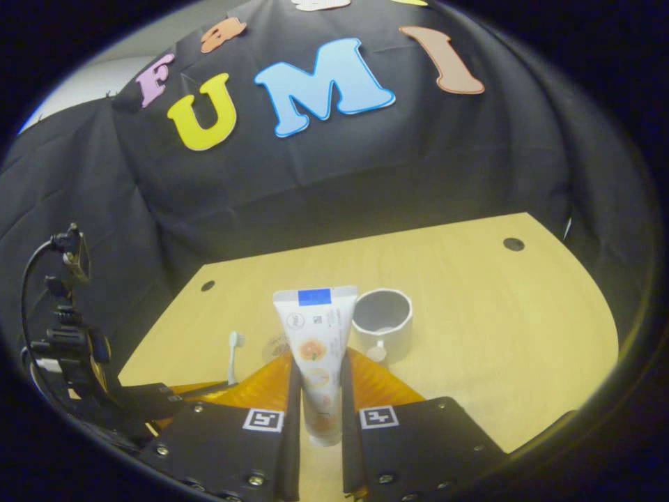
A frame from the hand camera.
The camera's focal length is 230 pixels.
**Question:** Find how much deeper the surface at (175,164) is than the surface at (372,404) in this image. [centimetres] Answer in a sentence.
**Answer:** Measured from the camera, the surface at (175,164) sits behind the surface at (372,404) by 58.2 cm.

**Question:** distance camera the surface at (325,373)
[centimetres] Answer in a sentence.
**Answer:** The depth at the surface at (325,373) is 12.0 cm.

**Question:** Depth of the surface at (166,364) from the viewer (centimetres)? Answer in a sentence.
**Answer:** From the viewpoint of this photo, the surface at (166,364) is 33.9 cm away.

